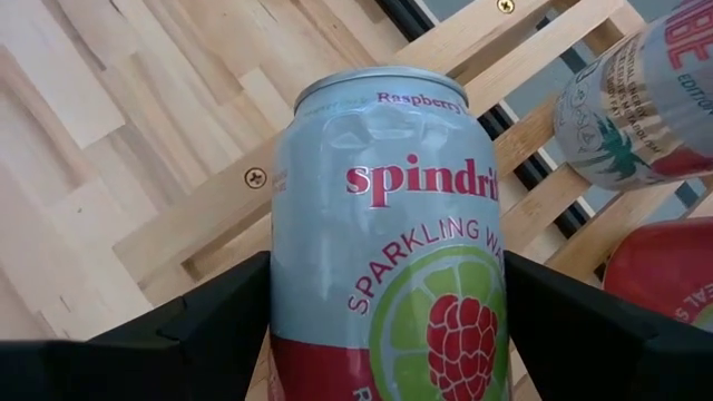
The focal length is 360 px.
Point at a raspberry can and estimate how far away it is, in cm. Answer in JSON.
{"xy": [384, 245], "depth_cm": 7.5}
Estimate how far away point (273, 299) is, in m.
0.089
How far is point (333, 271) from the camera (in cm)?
7.6
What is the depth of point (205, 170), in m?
0.296
